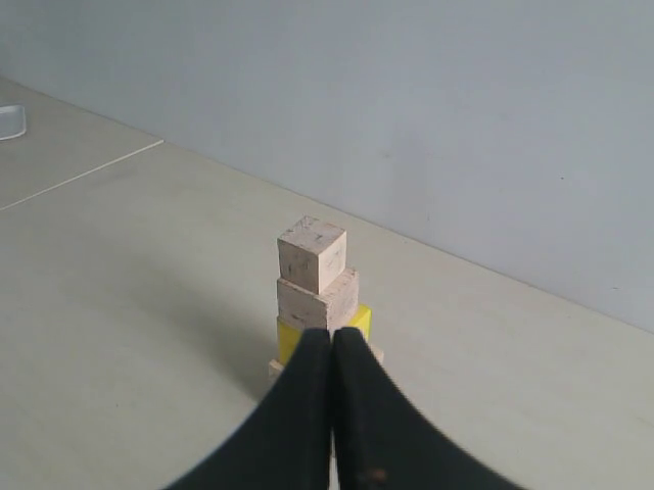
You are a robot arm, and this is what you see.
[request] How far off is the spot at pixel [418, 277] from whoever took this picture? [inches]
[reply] Looks like 27.8 inches.
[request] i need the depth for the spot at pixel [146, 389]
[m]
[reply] The spot at pixel [146, 389] sits about 0.551 metres away.
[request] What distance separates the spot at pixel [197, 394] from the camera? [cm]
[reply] Maybe 54.5 centimetres.
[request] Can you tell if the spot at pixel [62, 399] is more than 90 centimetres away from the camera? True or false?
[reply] false
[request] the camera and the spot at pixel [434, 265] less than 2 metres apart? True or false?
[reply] true
